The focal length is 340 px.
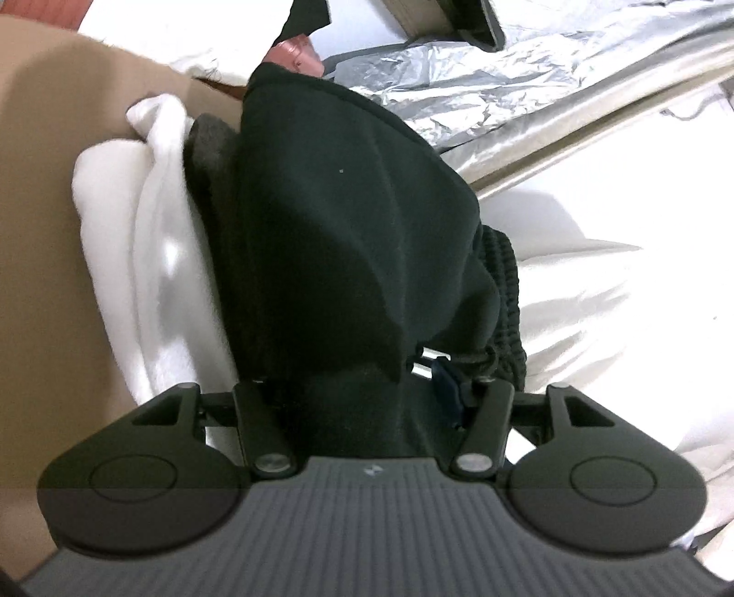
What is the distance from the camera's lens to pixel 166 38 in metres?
0.19

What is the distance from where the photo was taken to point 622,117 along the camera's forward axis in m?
0.96

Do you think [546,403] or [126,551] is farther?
[546,403]

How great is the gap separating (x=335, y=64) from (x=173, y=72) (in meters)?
0.65

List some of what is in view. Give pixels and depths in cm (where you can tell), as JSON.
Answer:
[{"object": "black fleece garment", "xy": [340, 239]}, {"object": "dark grey garment", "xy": [211, 152]}, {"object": "folded white garment", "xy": [138, 257], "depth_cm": 14.0}, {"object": "brown table", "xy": [41, 230]}]

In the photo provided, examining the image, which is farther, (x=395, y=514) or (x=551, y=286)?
(x=551, y=286)

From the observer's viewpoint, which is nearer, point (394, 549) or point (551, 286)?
point (394, 549)

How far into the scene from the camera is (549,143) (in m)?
1.05

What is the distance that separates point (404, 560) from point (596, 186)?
141.5 cm

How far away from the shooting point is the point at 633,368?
2.340ft

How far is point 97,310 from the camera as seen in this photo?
133mm

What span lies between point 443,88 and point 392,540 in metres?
1.00

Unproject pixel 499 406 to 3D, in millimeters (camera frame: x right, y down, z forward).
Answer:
(35, 28, 86)

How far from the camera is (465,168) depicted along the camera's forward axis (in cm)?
108.1

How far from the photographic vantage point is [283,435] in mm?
75

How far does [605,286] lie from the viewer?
2.637 ft

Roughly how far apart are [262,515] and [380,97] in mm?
885

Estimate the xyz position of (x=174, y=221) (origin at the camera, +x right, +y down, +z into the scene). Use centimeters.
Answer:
(-9.9, -4.1, 15.1)
